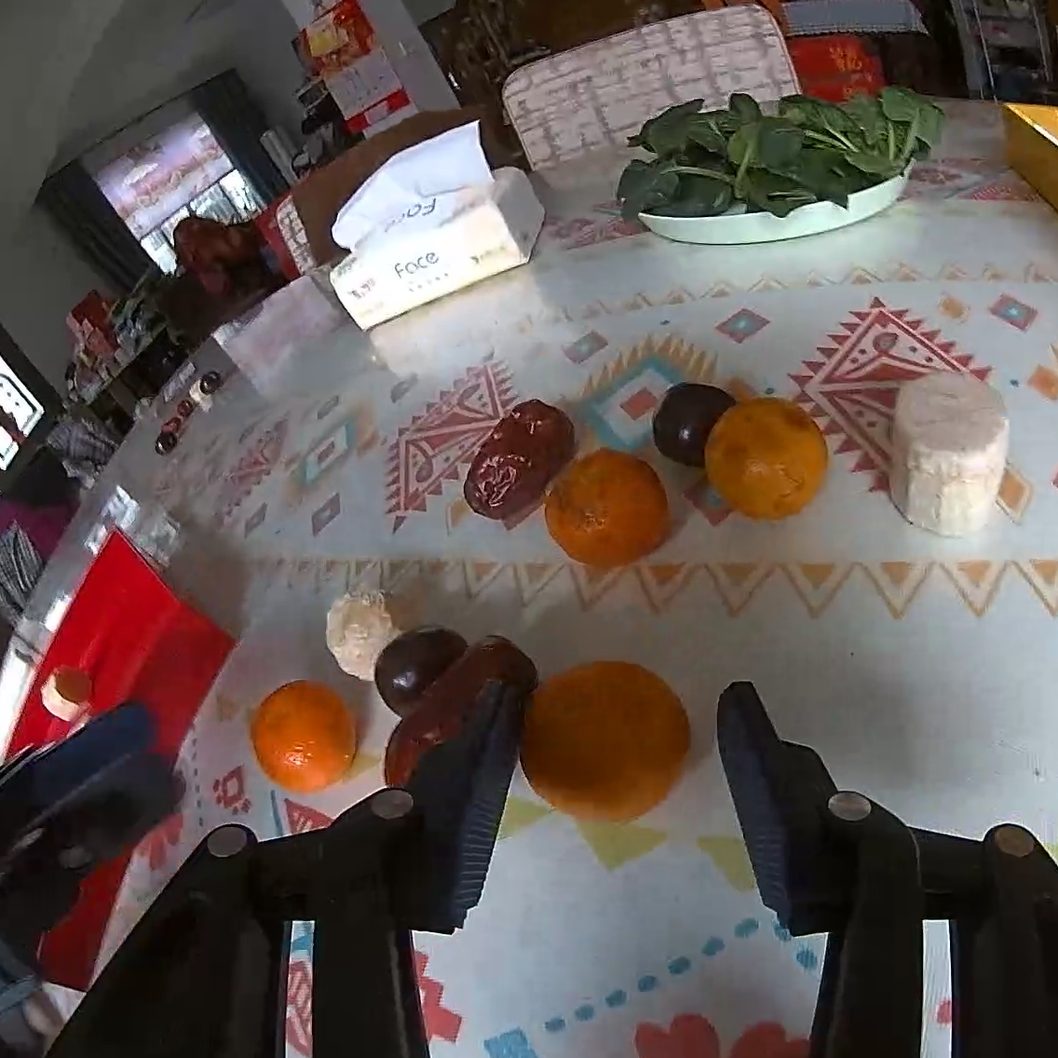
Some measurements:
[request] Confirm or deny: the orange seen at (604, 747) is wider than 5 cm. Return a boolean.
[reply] False
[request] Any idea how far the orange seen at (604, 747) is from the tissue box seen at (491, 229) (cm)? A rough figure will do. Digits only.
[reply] 32
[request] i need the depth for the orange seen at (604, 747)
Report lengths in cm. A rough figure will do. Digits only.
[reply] 11
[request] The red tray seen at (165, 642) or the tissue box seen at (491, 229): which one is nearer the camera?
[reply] red tray
